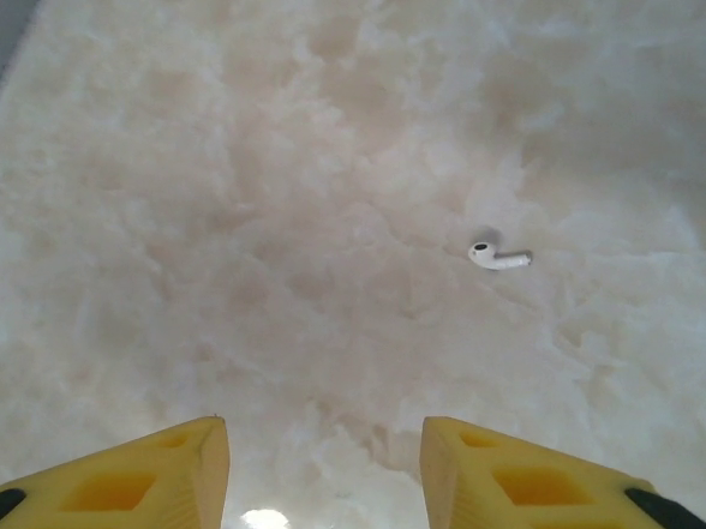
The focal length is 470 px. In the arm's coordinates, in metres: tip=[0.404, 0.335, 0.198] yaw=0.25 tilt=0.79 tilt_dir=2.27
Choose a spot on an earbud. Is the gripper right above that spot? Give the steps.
Earbud: pixel (483, 253)
Going straight down, the gripper lands at: (458, 400)
Offset right in the image ≈ 0.020 m
Offset up in the image ≈ 0.079 m
Image right, in the arm's axes = (cos(yaw), sin(yaw)) = (cos(0.25), sin(0.25)) = (0.969, 0.247)
Image up, in the arm's axes = (-sin(yaw), cos(yaw)) = (-0.247, 0.969)
Move = offset right × image right + offset up × image up = 0.020 × (0.969, 0.247) + 0.079 × (-0.247, 0.969) = (0.000, 0.081) m
Goal = tip + move = (0.404, 0.335) + (0.000, 0.081) = (0.404, 0.416) m
Length of the move = √(0.000² + 0.081²) = 0.081 m
Lined up (within 0.02 m)? 0.081 ≥ 0.02, so no
